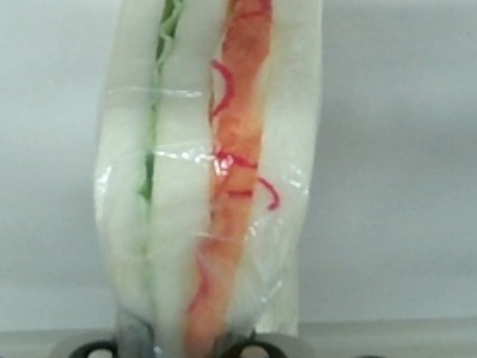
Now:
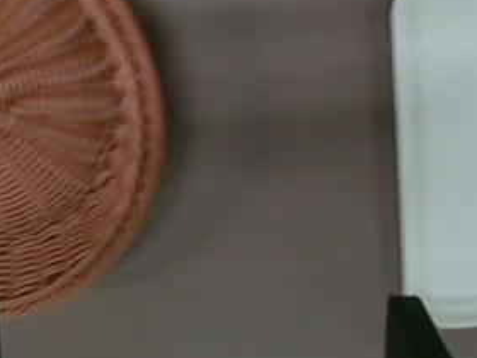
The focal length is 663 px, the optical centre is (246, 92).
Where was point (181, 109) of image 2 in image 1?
out of view
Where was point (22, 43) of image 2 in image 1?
out of view
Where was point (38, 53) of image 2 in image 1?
out of view
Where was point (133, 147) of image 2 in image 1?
out of view
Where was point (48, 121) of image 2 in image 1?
out of view
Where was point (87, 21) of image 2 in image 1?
out of view
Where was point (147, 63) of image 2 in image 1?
out of view
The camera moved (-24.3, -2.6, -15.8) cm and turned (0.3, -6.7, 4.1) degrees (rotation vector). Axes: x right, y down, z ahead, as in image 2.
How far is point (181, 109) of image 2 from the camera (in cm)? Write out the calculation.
Same point in image 1: out of view, so can't triangulate
Depth by eye ~ 45.2 cm
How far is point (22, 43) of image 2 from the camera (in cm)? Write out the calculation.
Same point in image 1: out of view, so can't triangulate
Depth by eye ~ 42.9 cm
